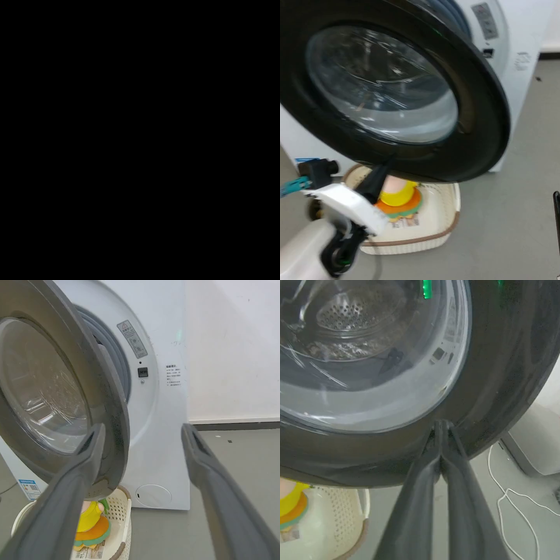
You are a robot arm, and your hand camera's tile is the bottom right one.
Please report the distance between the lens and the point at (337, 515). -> 536 millimetres
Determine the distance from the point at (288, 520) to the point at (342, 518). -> 123 millimetres
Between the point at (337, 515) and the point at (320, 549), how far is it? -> 82 millimetres
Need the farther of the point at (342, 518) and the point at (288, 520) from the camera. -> the point at (342, 518)
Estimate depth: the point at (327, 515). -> 535 millimetres
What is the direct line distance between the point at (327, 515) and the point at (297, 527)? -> 70 millimetres
